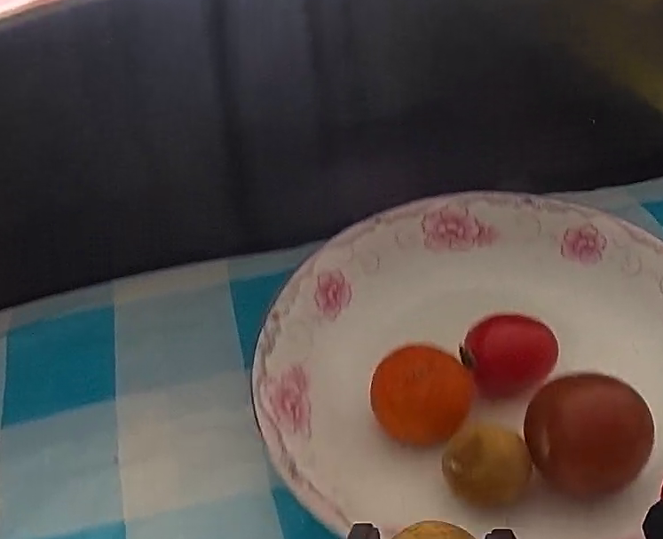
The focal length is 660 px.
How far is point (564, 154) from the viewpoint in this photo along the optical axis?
33.1cm

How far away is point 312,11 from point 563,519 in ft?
0.693

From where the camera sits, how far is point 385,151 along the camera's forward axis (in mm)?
307

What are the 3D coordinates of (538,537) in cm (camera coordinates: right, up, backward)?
(6.4, -8.4, -18.9)

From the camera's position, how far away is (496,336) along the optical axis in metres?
0.227

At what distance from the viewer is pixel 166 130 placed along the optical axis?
0.273 metres

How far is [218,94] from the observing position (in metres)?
0.268

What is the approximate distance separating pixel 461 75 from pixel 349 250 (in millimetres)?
97

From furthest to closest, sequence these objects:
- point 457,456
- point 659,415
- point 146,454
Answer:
1. point 146,454
2. point 659,415
3. point 457,456

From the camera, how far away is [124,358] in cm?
27.7

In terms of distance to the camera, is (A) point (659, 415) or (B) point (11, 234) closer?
(A) point (659, 415)

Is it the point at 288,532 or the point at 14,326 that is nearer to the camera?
the point at 288,532

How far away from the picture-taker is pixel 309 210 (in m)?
0.318

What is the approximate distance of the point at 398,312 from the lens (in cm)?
27.0

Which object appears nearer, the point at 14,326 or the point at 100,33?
the point at 100,33

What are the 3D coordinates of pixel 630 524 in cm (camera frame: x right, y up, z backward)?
(9.4, -7.9, -18.3)

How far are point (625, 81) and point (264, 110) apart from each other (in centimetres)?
18.2

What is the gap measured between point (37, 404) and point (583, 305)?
0.236 m

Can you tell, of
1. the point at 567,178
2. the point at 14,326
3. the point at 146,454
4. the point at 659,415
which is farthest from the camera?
the point at 567,178

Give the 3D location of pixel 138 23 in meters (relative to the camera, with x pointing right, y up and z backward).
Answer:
(-0.076, 0.096, -0.237)

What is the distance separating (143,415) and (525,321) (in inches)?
6.00

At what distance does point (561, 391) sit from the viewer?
0.191 metres

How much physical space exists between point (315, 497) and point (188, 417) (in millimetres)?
84
